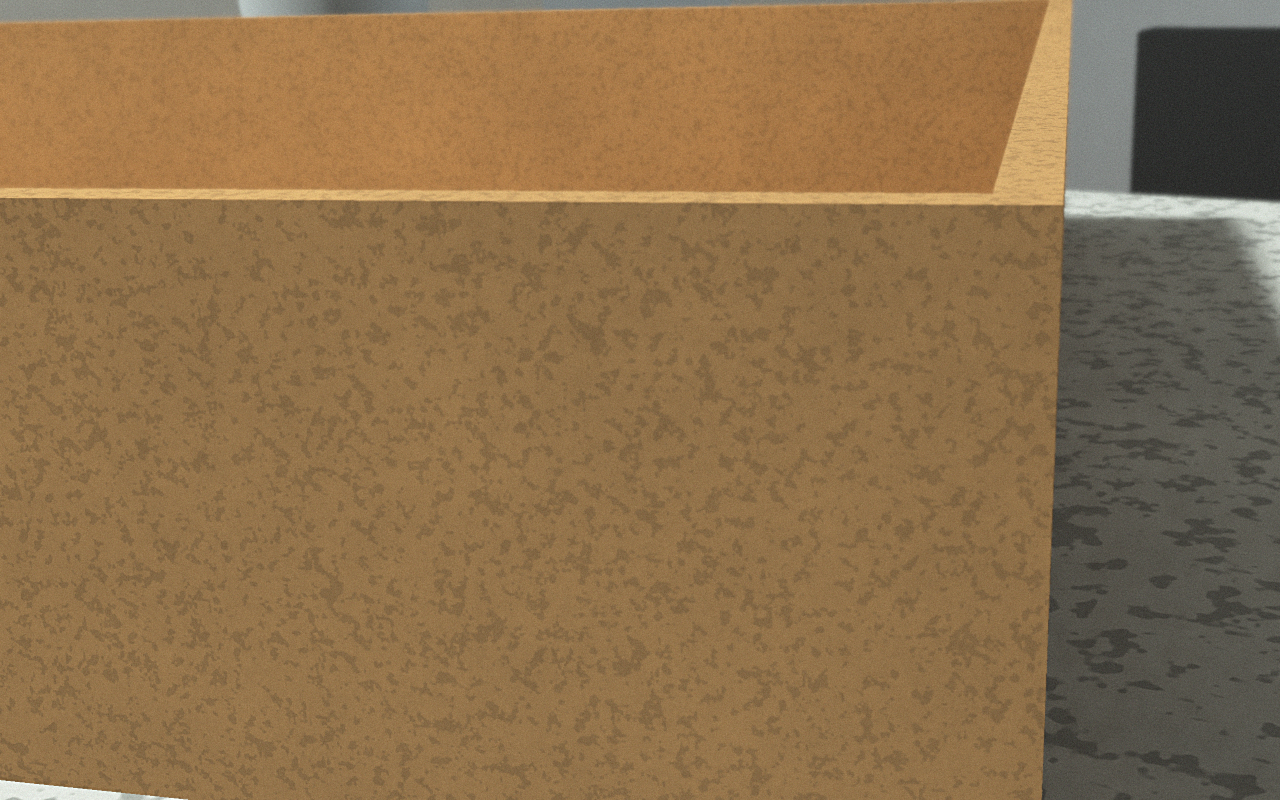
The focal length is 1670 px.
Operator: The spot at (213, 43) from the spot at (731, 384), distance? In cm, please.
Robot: 47.5 cm.
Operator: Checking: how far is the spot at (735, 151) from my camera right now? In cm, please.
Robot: 56.6 cm.
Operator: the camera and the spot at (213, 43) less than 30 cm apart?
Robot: No.
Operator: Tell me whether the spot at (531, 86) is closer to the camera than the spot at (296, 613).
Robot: No.
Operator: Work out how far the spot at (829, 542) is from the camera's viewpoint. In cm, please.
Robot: 17.7 cm.
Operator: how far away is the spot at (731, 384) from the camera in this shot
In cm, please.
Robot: 17.5 cm.
